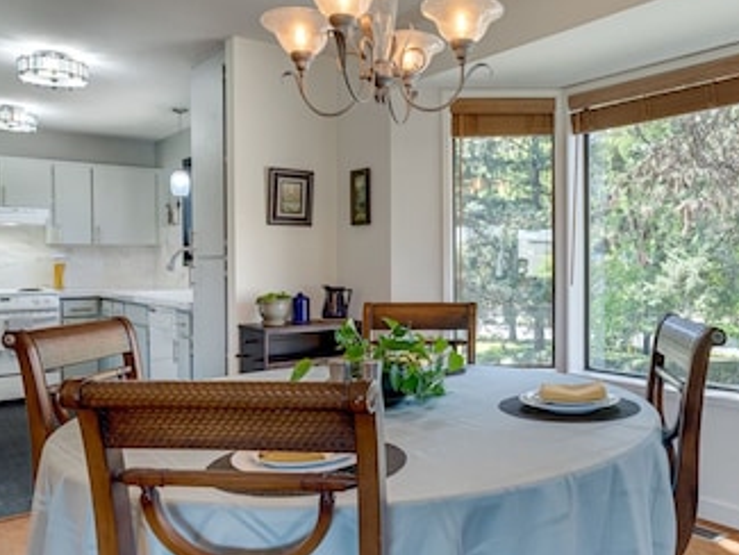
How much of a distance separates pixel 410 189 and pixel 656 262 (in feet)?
4.31

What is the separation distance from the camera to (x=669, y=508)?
1405 millimetres

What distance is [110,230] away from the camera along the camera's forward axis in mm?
6577

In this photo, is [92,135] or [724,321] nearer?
[724,321]

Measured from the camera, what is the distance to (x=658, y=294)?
120 inches

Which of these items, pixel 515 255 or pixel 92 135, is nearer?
pixel 515 255

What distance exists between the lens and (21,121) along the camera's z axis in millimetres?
5298

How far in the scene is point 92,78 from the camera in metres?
4.72

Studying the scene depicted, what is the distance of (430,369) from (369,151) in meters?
2.22

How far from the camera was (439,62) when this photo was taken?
3.30m

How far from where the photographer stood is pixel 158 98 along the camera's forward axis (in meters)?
5.22

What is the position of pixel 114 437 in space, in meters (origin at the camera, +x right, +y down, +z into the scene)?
(-0.32, 0.21, 0.96)

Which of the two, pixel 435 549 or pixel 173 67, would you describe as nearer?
pixel 435 549

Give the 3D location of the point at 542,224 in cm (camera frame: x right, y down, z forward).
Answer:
(91, -28, 344)

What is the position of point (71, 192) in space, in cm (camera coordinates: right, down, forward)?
(-249, -73, 637)

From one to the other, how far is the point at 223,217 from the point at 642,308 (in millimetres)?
2302

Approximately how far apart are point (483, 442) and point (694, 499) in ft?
2.05

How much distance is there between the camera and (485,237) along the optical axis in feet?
11.7

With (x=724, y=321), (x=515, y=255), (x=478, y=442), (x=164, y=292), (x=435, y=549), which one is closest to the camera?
(x=435, y=549)

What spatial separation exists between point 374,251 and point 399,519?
275 cm

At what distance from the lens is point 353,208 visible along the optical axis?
12.8 feet

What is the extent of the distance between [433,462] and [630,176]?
2.39 m

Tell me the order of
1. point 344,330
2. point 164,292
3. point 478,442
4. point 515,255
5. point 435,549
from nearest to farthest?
point 435,549 < point 478,442 < point 344,330 < point 515,255 < point 164,292
